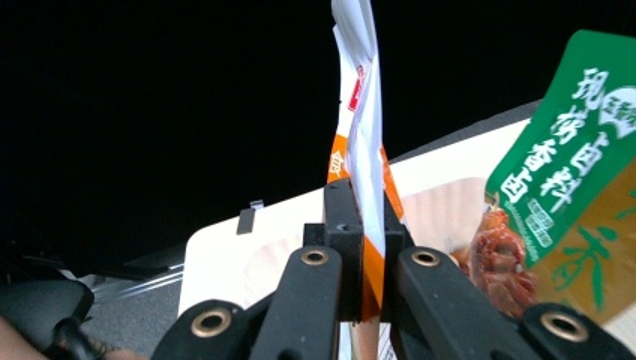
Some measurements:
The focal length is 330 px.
Input: Taking depth into account, what's the distance between the spot at pixel (449, 95) and the spot at pixel (227, 59) (inches)?
Output: 25.8 inches
Input: Need to know the nearer one: the spot at pixel (449, 95) or the spot at pixel (603, 198).
Output: The spot at pixel (603, 198)
Input: Compute the depth of the spot at pixel (548, 104) in camera coordinates. Measure in inches.
Output: 9.5 inches
Input: How much extra distance from the camera does the spot at pixel (513, 95) have compared with the spot at pixel (227, 59) (inches)?
Output: 10.2 inches
Input: Give me the depth of the spot at pixel (24, 227). Measure in inches.
Output: 38.1 inches
Input: Depth of the spot at pixel (189, 174) from the viewer (inches)?
Output: 37.9 inches
